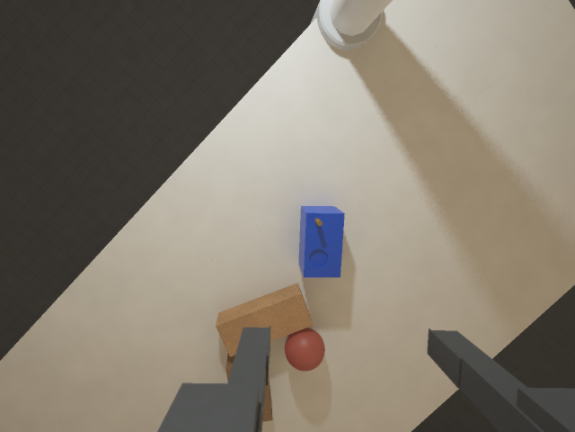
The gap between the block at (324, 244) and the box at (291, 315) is 3 centimeters.
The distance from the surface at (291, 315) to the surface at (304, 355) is 6 centimeters.
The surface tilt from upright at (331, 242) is 90 degrees.
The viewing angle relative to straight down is 13 degrees.
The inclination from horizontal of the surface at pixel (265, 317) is 0 degrees.
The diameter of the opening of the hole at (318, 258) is 3 centimeters.
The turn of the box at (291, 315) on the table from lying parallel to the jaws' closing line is 22 degrees.
